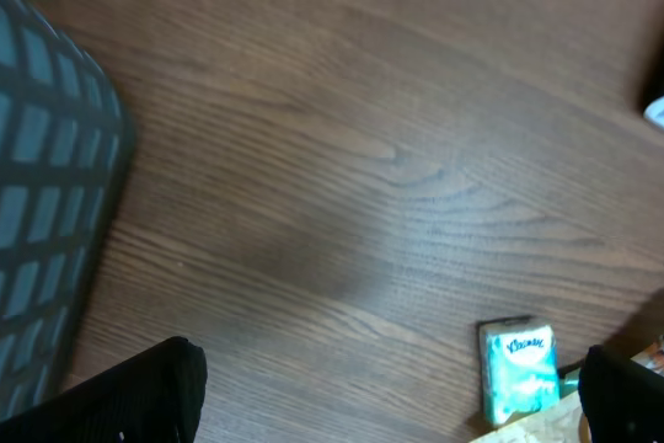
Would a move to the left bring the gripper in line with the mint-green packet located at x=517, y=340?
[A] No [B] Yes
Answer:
[A]
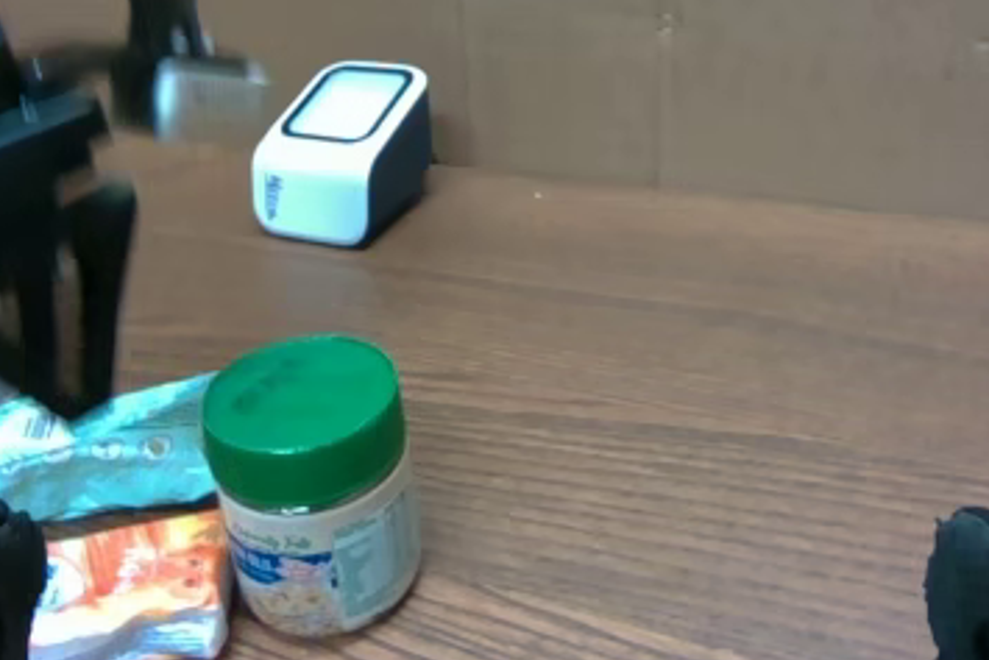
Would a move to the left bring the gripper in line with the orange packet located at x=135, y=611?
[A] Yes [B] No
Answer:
[A]
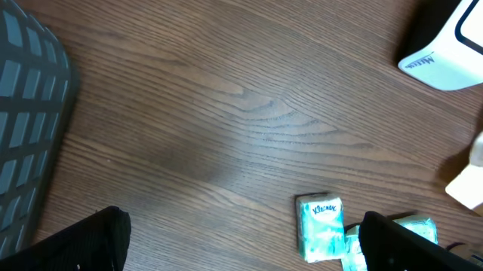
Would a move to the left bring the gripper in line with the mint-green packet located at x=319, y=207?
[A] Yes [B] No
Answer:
[B]
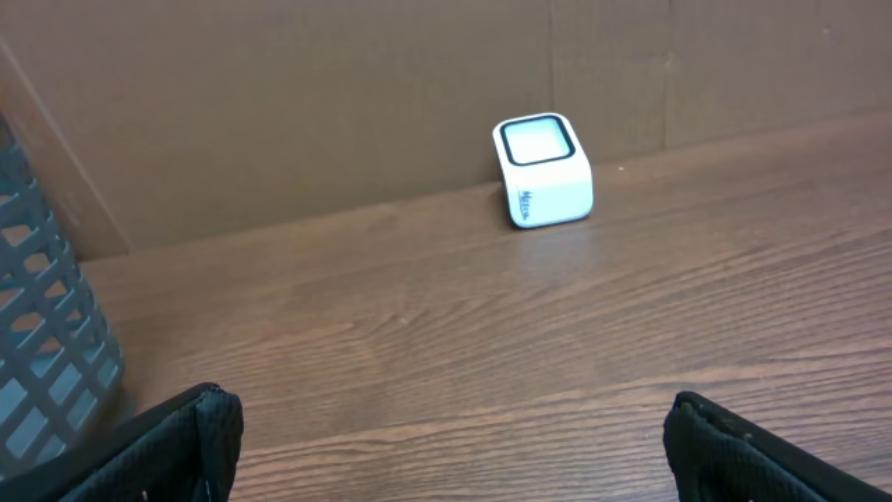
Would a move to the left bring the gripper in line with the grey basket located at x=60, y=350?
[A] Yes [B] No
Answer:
[A]
